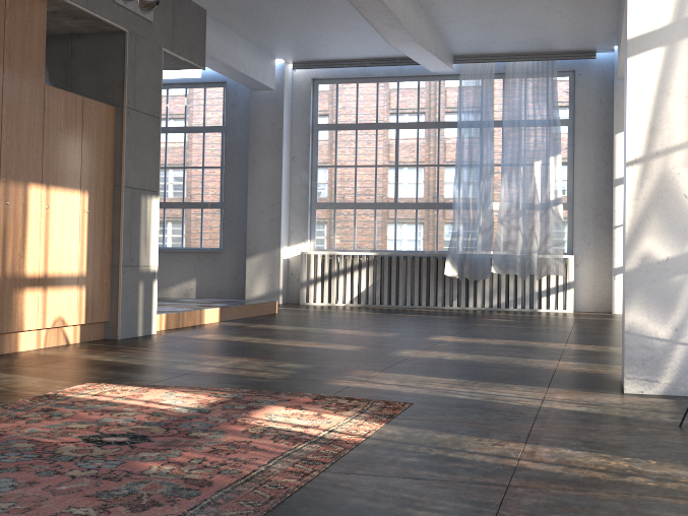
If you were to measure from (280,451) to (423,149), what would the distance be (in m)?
11.4

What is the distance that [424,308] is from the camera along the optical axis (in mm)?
14031

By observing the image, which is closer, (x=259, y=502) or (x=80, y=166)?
(x=259, y=502)

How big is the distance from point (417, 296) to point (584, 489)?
11.2 meters

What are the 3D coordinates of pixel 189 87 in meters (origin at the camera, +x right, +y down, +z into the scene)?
(-2.65, -2.93, 15.52)

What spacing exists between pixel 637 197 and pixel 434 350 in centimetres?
270

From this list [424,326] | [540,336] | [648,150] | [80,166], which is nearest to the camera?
[648,150]

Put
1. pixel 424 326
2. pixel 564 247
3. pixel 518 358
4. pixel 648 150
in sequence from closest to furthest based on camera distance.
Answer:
pixel 648 150, pixel 518 358, pixel 424 326, pixel 564 247

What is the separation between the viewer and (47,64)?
26.9ft

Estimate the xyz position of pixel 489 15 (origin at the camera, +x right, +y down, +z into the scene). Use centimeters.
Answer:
(190, -318, 1165)

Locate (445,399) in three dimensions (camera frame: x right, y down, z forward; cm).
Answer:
(54, 74, 473)

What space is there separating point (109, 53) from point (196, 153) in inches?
294

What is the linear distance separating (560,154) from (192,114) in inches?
247

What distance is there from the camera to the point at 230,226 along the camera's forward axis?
1532cm

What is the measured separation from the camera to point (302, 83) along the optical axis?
49.2 feet

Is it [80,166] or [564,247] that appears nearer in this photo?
[80,166]

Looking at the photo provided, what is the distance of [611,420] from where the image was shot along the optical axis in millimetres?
4166

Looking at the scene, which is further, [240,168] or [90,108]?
[240,168]

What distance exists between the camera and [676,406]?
457 centimetres

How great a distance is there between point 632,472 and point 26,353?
193 inches

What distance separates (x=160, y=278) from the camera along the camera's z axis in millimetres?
15665

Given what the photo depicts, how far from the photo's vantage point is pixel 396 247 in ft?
47.6

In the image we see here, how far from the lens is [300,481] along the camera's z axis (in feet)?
9.66
